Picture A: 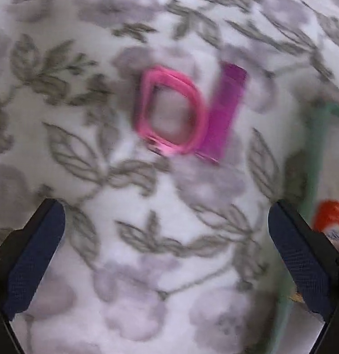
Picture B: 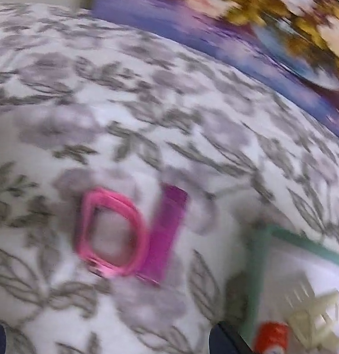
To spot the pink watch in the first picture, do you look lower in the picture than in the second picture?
no
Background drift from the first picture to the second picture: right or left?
left
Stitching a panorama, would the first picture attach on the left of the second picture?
yes
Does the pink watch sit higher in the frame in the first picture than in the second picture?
yes
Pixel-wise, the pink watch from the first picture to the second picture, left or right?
left
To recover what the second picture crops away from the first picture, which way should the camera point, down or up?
down
